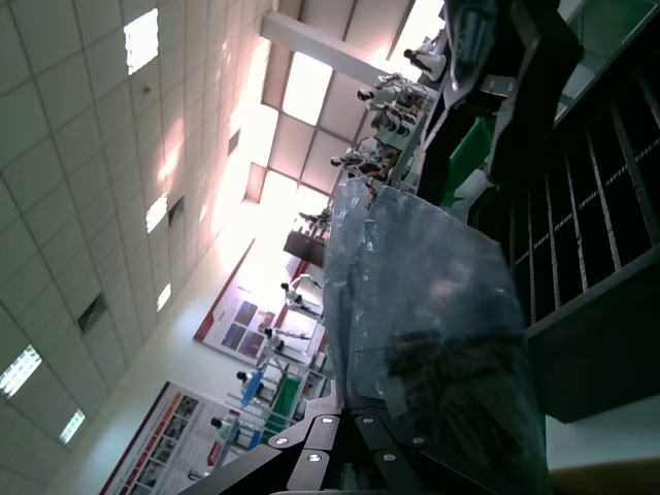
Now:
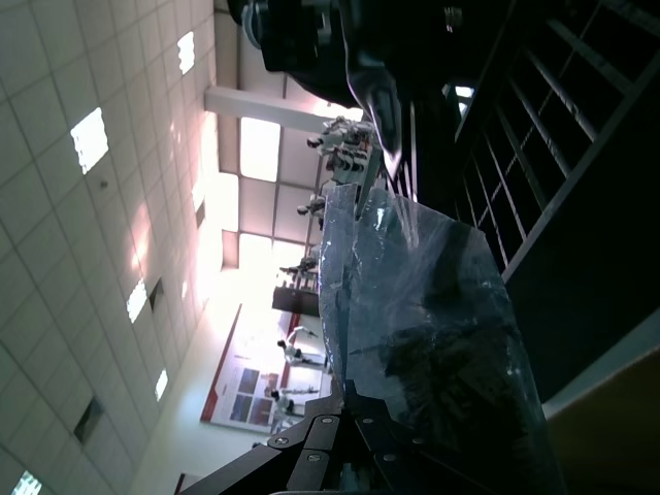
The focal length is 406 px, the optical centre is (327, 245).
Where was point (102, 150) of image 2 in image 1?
[151, 54]
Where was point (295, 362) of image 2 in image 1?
[294, 306]
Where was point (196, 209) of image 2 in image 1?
[230, 136]
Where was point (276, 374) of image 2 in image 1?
[273, 314]
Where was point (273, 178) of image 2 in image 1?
[313, 122]
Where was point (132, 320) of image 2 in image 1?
[149, 230]
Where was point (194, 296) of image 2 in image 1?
[211, 221]
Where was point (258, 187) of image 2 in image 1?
[296, 127]
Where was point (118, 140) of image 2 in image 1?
[168, 47]
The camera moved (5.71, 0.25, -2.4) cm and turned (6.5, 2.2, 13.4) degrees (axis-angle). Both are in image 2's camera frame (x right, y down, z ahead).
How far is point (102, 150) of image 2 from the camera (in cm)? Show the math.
Match in image 1: (151, 54)
Lens distortion: small
Corrected for the turn = (151, 54) rotated by (-6.5, -2.2, -13.4) degrees = (106, 150)
Shift in x = 106 - 102 = 4 px, too small to triangulate
Depth by eye ≈ 463.3 cm
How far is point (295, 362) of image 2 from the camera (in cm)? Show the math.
Match in image 1: (294, 306)
Lens distortion: small
Corrected for the turn = (294, 306) rotated by (-6.5, -2.2, -13.4) degrees = (298, 362)
Shift in x = 298 - 295 = 3 px, too small to triangulate
Depth by eye ≈ 773.0 cm
